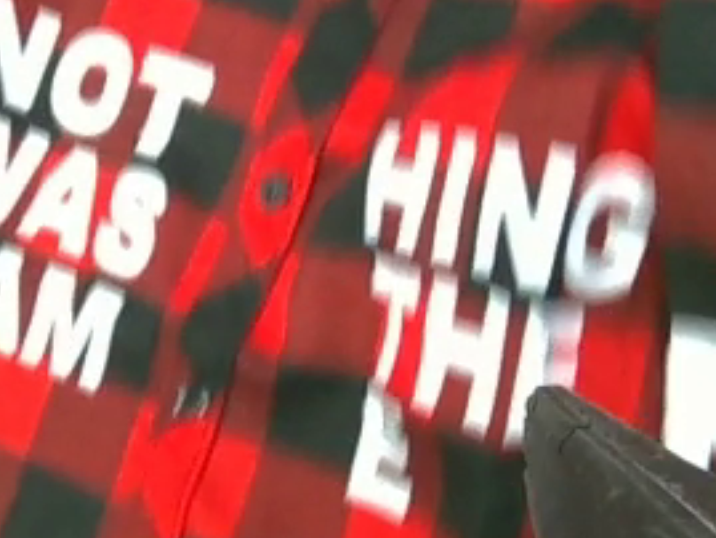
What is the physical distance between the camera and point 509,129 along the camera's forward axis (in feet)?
1.09

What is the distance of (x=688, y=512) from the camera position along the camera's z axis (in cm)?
9.9

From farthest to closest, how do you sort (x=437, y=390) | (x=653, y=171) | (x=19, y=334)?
(x=19, y=334) → (x=437, y=390) → (x=653, y=171)

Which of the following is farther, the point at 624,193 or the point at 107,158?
the point at 107,158

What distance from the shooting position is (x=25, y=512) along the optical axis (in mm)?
394

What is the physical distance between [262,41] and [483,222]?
4.74 inches

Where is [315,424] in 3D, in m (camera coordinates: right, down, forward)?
(-0.016, 0.055, 0.370)

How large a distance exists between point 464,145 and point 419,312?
0.184 ft

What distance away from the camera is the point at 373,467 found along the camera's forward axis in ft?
1.18

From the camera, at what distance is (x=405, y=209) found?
0.35 m

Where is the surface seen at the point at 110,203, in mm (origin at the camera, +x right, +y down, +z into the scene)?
(-97, -25, 402)

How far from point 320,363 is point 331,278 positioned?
0.03 meters

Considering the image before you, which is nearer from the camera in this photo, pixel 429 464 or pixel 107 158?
pixel 429 464

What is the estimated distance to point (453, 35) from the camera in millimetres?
371

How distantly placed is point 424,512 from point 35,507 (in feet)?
0.51

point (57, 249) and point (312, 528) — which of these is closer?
point (312, 528)

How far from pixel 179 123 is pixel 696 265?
0.20m

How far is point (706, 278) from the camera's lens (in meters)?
0.30

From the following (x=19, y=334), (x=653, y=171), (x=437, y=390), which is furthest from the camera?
(x=19, y=334)

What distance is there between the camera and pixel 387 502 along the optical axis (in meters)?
0.36

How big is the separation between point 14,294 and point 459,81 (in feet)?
0.64

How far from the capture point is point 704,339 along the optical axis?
0.31 m

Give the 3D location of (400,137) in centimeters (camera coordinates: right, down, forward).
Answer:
(1.3, -4.4, 35.0)
